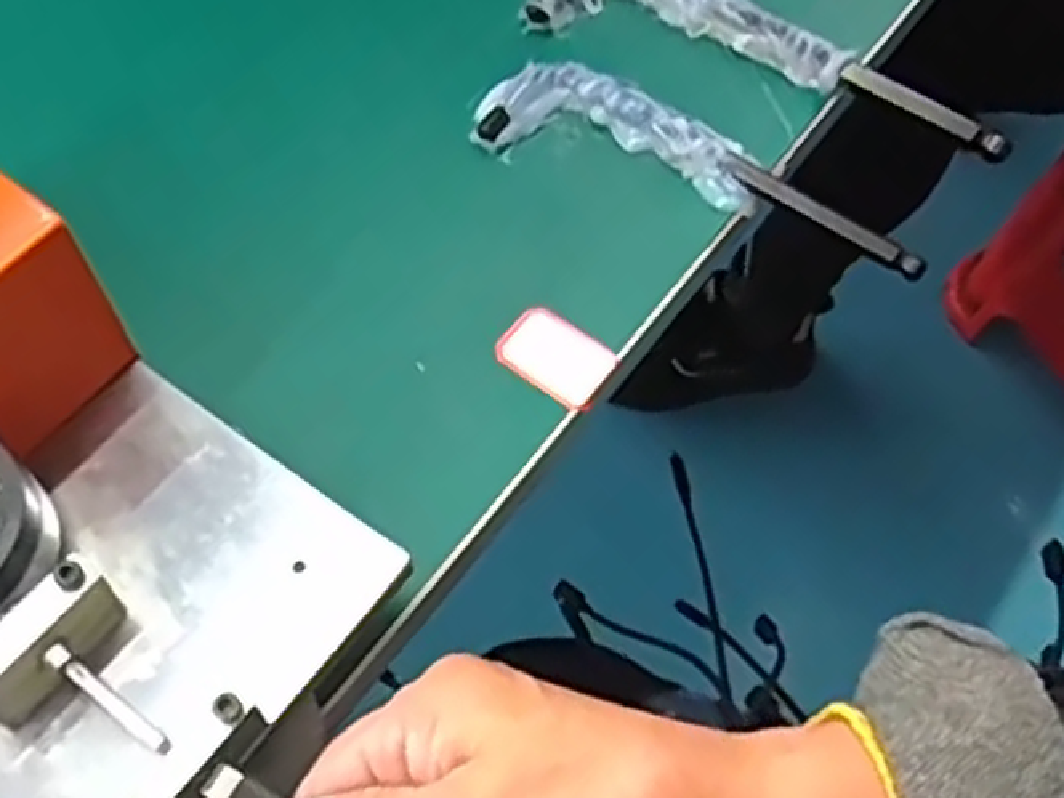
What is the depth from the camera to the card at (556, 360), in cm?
37.7
